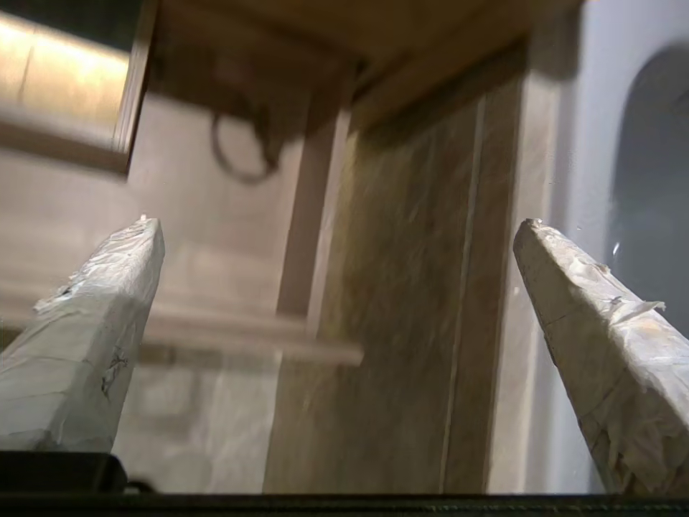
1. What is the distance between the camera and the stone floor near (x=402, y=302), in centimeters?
62.2cm.
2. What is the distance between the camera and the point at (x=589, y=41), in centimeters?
51.8cm.
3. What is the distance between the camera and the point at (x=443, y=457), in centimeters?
50.7cm.
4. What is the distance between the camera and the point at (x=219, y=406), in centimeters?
92.6cm.
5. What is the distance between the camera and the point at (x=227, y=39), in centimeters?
58.8cm.
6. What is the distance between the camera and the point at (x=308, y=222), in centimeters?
63.3cm.
